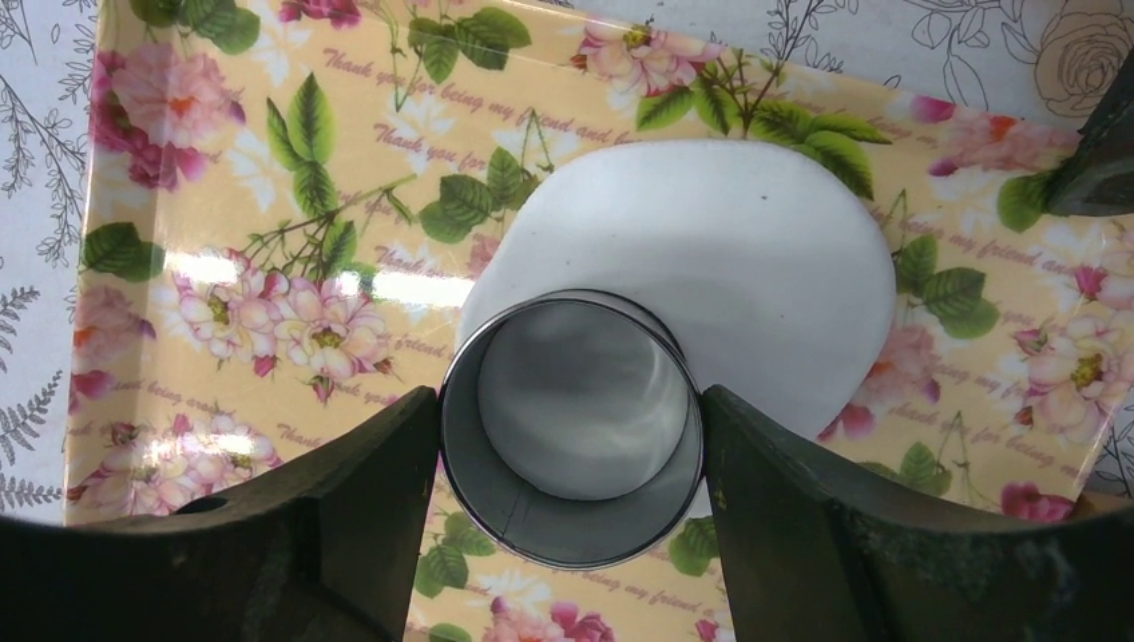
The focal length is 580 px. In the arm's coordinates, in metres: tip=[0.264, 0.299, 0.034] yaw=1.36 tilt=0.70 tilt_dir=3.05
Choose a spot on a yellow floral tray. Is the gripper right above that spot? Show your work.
Yellow floral tray: at (332, 137)
Spot straight below the gripper: (576, 381)
Error right in the image ≈ -0.074 m
Error up in the image ≈ 0.071 m
Image right, in the arm's axes = (cos(yaw), sin(yaw)) = (cos(1.36), sin(1.36)) = (0.209, 0.978)
Image up, in the arm's axes = (-sin(yaw), cos(yaw)) = (-0.978, 0.209)
Move = error right · image right + error up · image up = -0.074 · (0.209, 0.978) + 0.071 · (-0.978, 0.209) = (-0.085, -0.058) m
Target = tip + move = (0.264, 0.299) + (-0.085, -0.058) = (0.179, 0.241) m
Length of the move = √((-0.085)² + (-0.058)²) = 0.103 m
Lined up (within 0.02 m)? 0.103 ≥ 0.02, so no
